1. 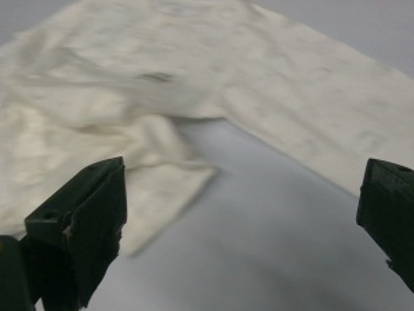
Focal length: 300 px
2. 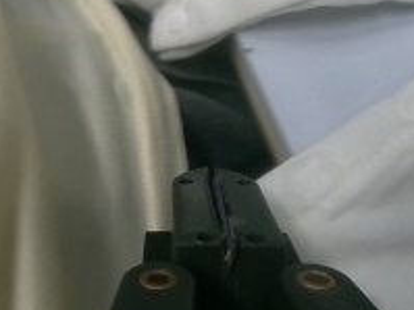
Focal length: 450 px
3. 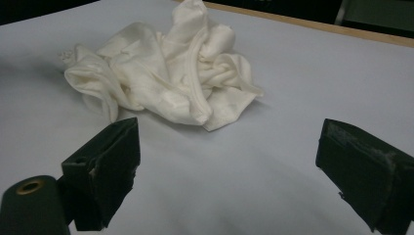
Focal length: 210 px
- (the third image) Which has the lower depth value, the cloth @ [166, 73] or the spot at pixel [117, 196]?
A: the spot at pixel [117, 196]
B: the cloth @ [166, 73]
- A: the spot at pixel [117, 196]
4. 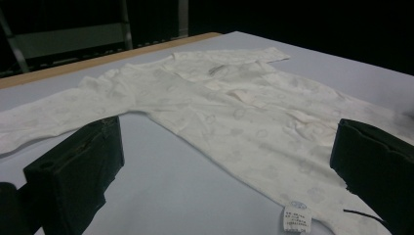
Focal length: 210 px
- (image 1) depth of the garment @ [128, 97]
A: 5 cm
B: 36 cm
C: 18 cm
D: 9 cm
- C: 18 cm
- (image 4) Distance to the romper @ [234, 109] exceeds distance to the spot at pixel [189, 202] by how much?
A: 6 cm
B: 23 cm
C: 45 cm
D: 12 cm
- D: 12 cm
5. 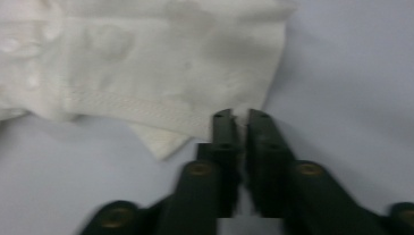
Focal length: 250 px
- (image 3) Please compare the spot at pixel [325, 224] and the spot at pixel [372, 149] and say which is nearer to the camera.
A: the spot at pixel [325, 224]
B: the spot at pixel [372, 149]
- B: the spot at pixel [372, 149]
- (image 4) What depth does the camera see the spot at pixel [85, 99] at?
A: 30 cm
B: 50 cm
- A: 30 cm
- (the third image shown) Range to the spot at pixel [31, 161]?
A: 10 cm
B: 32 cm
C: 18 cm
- C: 18 cm
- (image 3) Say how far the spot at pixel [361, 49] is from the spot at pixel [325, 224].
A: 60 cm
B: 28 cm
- B: 28 cm
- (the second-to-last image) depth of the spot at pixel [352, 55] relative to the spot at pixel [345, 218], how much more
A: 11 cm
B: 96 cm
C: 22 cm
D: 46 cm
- D: 46 cm
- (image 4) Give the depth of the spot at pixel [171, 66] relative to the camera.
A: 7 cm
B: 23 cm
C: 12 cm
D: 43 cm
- D: 43 cm
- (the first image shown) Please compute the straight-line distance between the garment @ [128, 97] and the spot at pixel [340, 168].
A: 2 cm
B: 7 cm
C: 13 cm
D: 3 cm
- C: 13 cm
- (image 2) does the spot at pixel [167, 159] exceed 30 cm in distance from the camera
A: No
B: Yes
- A: No
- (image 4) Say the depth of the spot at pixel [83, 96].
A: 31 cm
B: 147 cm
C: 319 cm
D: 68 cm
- A: 31 cm
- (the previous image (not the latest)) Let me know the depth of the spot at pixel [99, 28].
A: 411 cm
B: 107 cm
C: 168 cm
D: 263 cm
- C: 168 cm
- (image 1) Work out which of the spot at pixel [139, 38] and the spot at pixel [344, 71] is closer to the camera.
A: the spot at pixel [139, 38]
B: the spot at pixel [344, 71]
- B: the spot at pixel [344, 71]
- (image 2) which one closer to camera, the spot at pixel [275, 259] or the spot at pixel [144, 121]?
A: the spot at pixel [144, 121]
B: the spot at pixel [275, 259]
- B: the spot at pixel [275, 259]
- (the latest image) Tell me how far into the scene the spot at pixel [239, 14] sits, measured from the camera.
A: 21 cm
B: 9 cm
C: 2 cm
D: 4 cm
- B: 9 cm
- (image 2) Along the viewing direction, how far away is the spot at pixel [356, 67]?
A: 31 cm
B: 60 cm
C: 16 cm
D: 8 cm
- C: 16 cm
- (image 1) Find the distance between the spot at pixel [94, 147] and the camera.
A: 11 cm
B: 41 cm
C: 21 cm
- C: 21 cm
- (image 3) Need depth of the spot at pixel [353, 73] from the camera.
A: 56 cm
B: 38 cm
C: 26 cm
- C: 26 cm
